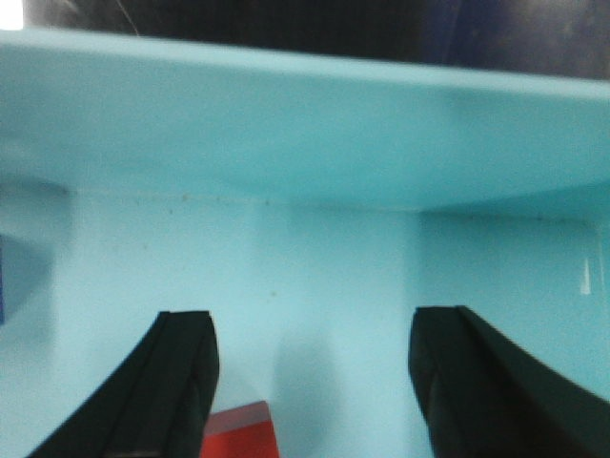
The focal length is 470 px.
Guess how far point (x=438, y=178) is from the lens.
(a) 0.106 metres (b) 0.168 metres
b
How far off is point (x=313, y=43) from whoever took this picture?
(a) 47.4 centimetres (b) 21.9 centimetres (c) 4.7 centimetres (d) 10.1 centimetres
b
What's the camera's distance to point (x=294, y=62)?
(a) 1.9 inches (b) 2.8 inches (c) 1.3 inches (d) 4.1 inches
d
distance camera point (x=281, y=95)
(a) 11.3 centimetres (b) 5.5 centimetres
a
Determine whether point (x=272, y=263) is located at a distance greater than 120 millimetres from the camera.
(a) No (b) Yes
b
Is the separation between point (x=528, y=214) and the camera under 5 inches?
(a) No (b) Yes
a
